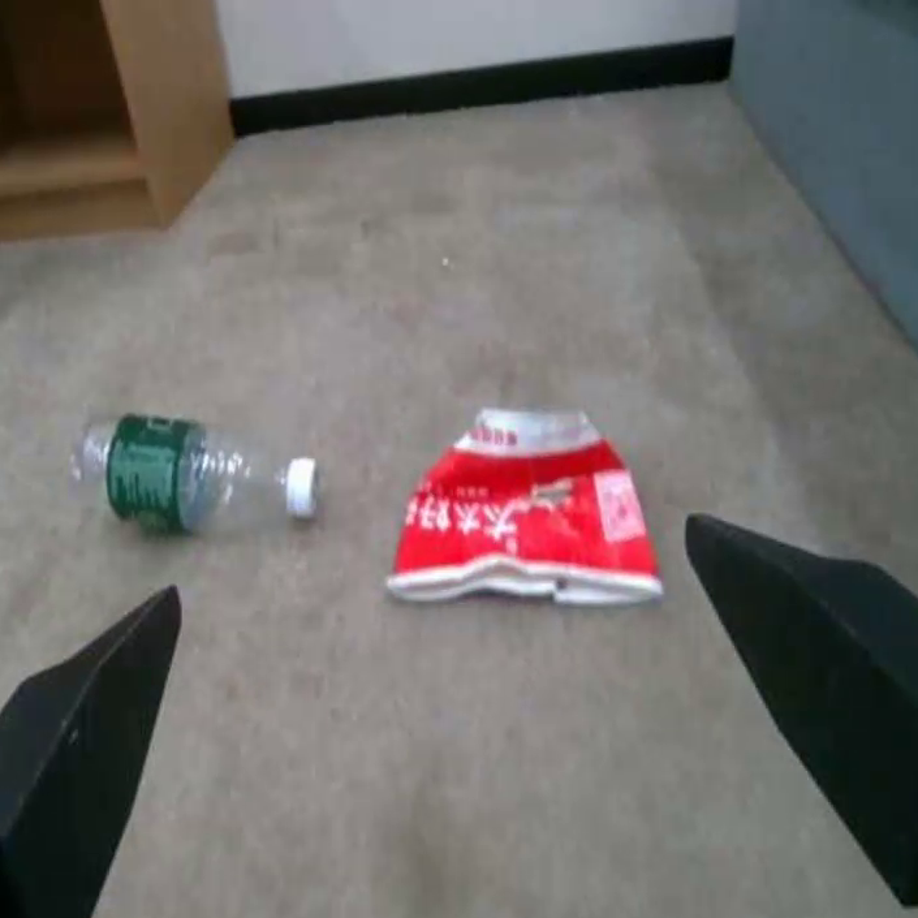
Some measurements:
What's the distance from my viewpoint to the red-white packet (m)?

0.413 meters

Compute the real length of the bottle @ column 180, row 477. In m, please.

0.171 meters

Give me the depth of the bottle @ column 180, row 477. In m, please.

0.438 meters

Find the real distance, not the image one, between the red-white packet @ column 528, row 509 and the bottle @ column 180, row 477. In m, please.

0.234 meters

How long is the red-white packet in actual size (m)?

0.147 meters

